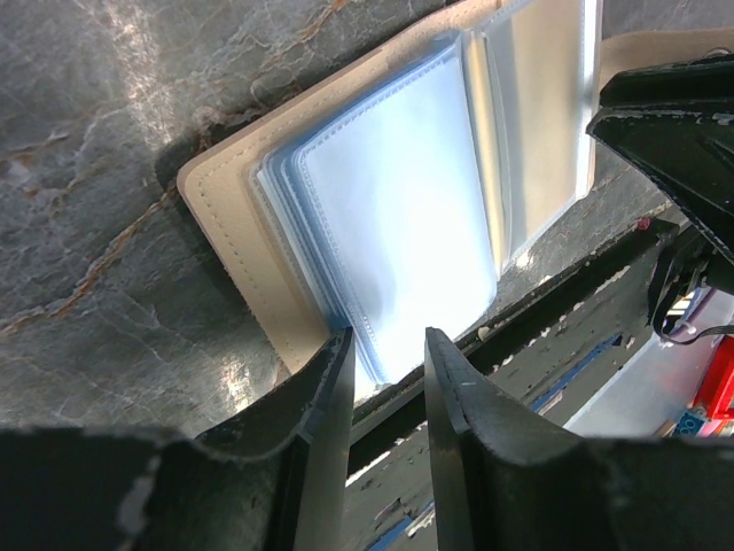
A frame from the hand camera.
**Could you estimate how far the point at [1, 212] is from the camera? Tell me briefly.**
Depth: 8.9 centimetres.

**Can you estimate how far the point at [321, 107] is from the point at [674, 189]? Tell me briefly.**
approx 13.3 centimetres

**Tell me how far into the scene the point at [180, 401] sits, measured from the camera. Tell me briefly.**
Roughly 13.0 centimetres from the viewpoint.

